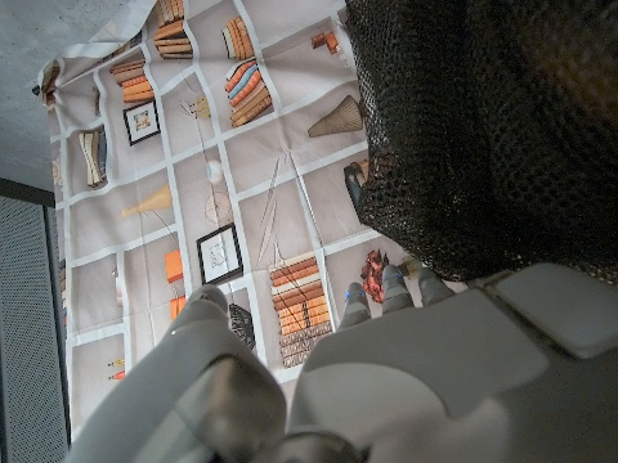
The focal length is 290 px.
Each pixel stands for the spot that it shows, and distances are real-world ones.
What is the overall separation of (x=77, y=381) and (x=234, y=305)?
391mm

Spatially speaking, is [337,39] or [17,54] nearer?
[337,39]

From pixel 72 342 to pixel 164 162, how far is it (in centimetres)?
42.8

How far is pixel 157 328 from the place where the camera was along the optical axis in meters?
0.650

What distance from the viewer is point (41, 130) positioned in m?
1.268

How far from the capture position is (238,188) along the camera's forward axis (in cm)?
66.8

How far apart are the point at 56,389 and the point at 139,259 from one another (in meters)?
0.978

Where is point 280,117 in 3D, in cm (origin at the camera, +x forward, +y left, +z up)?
(67.7, 6.2, 24.0)

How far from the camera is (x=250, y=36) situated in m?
0.756

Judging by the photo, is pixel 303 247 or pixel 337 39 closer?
pixel 303 247

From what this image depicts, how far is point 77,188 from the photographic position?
0.823m

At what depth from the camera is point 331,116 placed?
63.4cm

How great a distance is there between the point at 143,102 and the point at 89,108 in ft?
0.591

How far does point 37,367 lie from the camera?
1.244 m

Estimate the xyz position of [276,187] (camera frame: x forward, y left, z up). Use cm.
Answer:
(63.9, 6.8, 8.8)

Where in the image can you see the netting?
[569, 129]

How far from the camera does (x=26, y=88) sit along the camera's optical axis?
1.100 meters

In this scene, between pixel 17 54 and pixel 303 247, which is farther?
pixel 17 54
